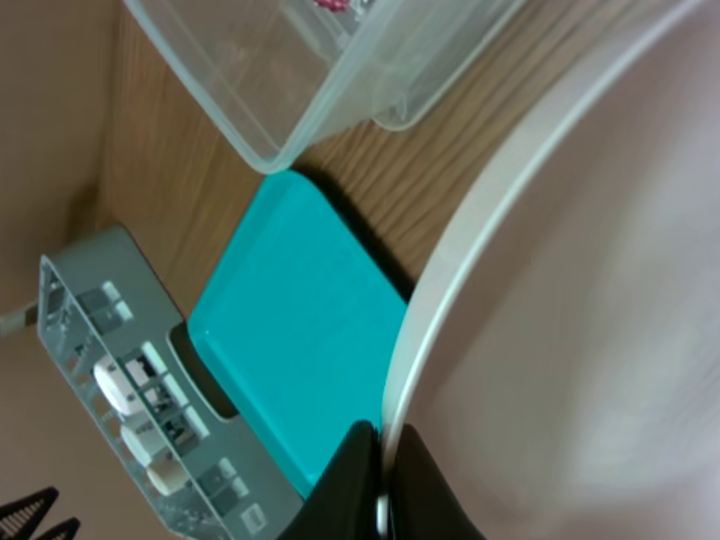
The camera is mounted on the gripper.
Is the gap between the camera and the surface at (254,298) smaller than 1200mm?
yes
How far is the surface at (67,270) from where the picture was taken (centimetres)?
64.8cm
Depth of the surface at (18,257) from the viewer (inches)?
29.9in
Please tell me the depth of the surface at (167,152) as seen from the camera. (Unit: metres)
0.522m
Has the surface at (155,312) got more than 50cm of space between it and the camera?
yes
